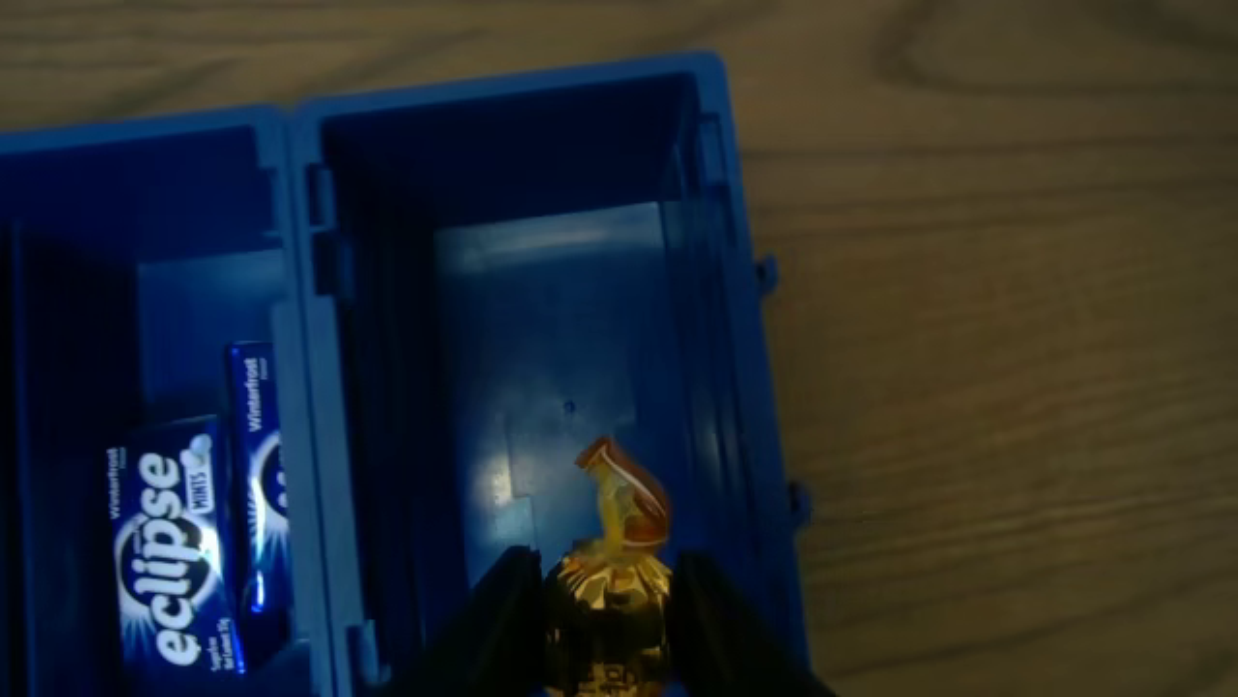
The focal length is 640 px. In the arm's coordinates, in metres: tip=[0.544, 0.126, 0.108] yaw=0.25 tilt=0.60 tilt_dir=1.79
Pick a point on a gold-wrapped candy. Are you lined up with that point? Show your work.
Gold-wrapped candy: pixel (619, 508)
Spot straight below the gripper: (617, 549)
Error right in the image ≈ 0.000 m
Error up in the image ≈ 0.008 m
Image right, in the arm's axes = (cos(yaw), sin(yaw)) = (cos(0.25), sin(0.25)) = (0.969, 0.247)
Image up, in the arm's axes = (-sin(yaw), cos(yaw)) = (-0.247, 0.969)
Move = error right · image right + error up · image up = 0.000 · (0.969, 0.247) + 0.008 · (-0.247, 0.969) = (-0.002, 0.008) m
Target = tip + move = (0.544, 0.126) + (-0.002, 0.008) = (0.542, 0.134) m
Distance to move = √((-0.002)² + 0.008²) = 0.008 m
Lined up (within 0.02 m)? 0.008 < 0.02, so yes
